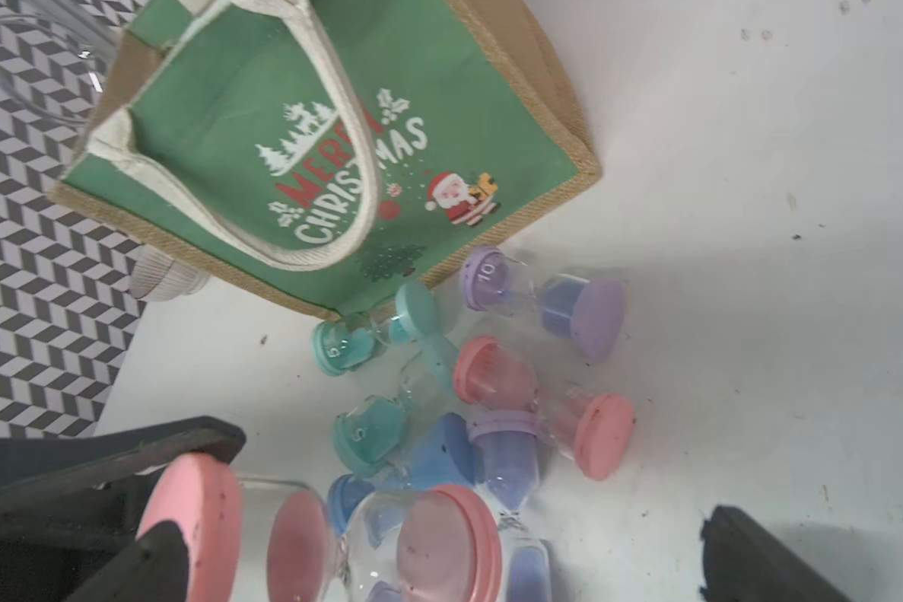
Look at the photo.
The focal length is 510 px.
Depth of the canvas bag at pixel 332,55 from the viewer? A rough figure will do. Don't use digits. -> Twenty-five centimetres
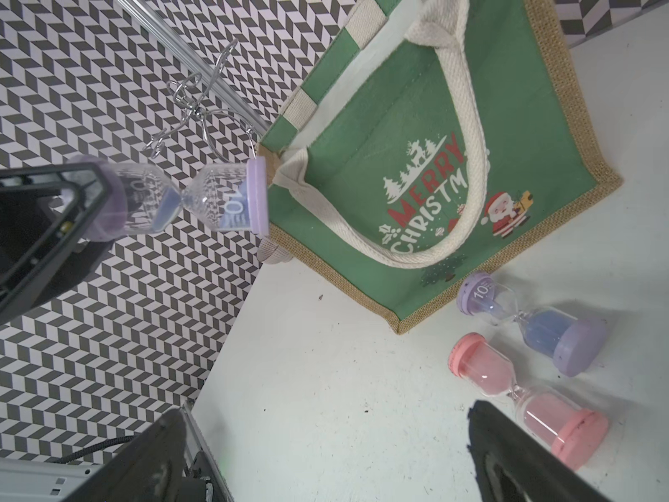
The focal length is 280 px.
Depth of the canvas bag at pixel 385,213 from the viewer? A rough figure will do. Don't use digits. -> Twenty-four centimetres
